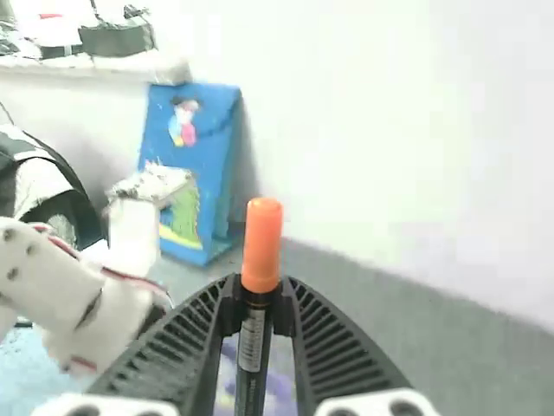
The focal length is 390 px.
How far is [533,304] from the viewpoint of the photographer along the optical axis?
44.9cm

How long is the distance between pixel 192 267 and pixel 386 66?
1.271 feet

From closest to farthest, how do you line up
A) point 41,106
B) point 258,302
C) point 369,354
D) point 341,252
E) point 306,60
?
1. point 369,354
2. point 258,302
3. point 306,60
4. point 341,252
5. point 41,106

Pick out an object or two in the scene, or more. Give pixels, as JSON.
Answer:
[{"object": "marker", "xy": [260, 238]}]

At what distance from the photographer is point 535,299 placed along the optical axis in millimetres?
445

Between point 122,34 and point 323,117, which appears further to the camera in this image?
point 122,34

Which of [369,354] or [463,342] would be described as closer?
[369,354]

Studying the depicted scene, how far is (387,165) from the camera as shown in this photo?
478 mm

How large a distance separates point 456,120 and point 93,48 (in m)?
0.629

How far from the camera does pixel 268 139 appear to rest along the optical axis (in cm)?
56.5

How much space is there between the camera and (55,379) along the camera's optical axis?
44.9 centimetres

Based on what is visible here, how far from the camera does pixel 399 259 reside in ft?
1.739

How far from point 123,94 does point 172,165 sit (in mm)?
216

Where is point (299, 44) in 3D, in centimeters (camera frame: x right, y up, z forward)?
(1.8, 19.7, 47.1)

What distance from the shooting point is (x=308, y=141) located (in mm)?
528

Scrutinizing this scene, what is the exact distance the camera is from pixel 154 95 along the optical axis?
61.5 centimetres

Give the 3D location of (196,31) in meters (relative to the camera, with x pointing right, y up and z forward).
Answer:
(-0.125, 0.250, 0.553)

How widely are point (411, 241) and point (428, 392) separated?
18.1 centimetres
